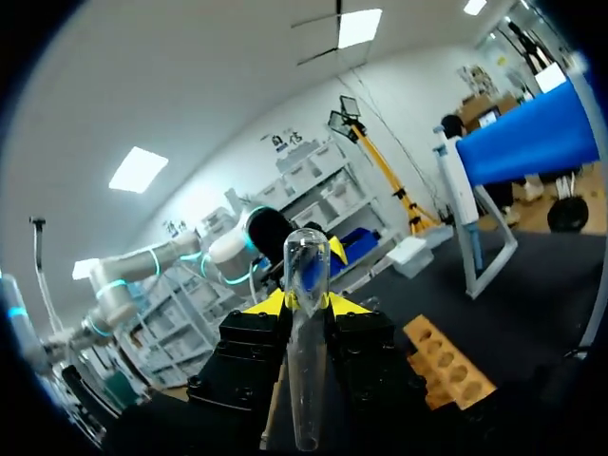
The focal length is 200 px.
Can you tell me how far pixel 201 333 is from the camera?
1.926m

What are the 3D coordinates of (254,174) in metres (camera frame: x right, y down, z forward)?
(-0.677, -0.603, 2.414)

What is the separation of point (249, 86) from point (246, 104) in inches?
10.68

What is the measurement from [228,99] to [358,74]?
191.7 cm

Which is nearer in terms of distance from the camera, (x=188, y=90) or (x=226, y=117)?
(x=188, y=90)

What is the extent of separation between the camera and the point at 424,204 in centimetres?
225.2

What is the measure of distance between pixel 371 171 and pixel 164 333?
360.4cm

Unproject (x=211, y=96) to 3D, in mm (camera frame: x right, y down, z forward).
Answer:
(-967, -1259, 1548)

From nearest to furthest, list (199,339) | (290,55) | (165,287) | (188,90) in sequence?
(188,90) → (290,55) → (165,287) → (199,339)

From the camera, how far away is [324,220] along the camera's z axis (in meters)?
1.858

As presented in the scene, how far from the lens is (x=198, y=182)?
2.472 meters

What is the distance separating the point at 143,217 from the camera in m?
2.402

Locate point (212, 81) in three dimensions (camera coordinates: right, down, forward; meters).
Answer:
(-0.892, -1.315, 1.369)

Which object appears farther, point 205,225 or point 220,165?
point 220,165

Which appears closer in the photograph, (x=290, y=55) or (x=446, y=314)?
(x=446, y=314)

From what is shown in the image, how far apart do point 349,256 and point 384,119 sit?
6.163 feet

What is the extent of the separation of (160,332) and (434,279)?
3.302 metres

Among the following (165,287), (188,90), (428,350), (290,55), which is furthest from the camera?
(165,287)

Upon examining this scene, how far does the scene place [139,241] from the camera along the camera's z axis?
256.8 cm

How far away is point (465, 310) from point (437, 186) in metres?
2.525

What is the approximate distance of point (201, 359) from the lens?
6.819ft

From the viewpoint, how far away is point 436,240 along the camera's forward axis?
0.501 meters

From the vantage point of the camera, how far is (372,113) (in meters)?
2.295
